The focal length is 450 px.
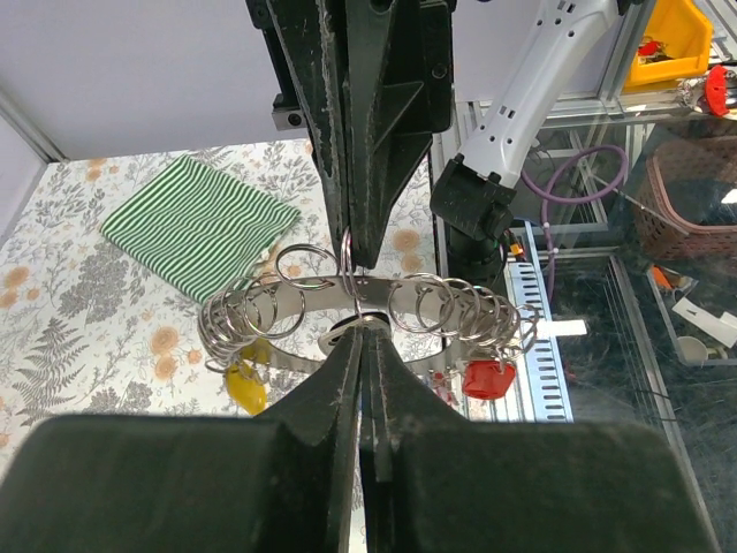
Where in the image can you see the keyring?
[403, 288]

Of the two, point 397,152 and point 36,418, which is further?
point 36,418

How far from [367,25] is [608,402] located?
0.484 meters

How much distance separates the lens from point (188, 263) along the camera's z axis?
2.129 ft

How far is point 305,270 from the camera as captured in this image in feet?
2.066

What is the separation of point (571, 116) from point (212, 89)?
0.605m

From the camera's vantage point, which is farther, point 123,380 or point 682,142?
point 682,142

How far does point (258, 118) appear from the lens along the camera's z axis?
2.657 ft

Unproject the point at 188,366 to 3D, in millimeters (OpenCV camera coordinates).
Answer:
(-234, 108, 571)

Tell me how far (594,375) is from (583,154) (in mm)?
352

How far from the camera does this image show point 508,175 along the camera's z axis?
0.472 m

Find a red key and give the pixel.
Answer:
[489,377]

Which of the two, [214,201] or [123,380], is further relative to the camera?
[214,201]

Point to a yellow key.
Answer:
[244, 388]

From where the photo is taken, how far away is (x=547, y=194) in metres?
0.616

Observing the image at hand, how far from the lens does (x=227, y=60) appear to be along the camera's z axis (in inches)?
28.23

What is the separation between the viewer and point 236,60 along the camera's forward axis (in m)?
0.717

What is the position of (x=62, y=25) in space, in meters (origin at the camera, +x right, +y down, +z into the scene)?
(-0.468, -0.389, 0.672)

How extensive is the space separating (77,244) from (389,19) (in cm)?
75.1

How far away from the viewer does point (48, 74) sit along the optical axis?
29.05 inches
